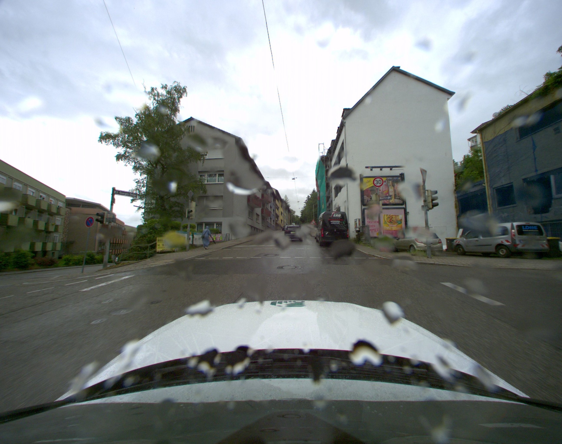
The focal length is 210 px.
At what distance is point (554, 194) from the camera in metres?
11.9

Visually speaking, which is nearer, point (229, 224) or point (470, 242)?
point (470, 242)

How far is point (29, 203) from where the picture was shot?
24858 millimetres

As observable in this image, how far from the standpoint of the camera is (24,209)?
26430 mm

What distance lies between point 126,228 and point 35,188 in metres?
51.2

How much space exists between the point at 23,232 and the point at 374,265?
40918mm

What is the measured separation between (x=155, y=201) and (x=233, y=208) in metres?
7.78

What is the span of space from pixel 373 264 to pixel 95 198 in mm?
14503

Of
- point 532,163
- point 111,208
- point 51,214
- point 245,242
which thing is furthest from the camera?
point 51,214

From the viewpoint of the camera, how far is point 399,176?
784 inches

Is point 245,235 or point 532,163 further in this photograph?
point 245,235

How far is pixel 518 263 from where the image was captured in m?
7.27

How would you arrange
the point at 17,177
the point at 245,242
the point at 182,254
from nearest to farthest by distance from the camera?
the point at 182,254 → the point at 245,242 → the point at 17,177

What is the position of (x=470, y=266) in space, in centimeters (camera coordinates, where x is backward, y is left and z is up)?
(-709, -626, -152)

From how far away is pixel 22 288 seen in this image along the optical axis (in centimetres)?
647

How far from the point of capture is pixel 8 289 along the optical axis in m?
6.40

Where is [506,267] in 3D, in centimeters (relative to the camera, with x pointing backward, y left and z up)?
(-677, -713, -149)

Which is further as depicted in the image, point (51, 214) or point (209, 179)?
point (51, 214)

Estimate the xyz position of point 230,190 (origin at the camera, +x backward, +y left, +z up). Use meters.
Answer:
(-22.61, 5.81, 3.19)

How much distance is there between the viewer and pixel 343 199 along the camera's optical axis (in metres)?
22.8

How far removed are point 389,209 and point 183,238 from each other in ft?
57.8

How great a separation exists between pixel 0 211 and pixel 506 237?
4321 centimetres

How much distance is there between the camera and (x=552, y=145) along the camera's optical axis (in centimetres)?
1194
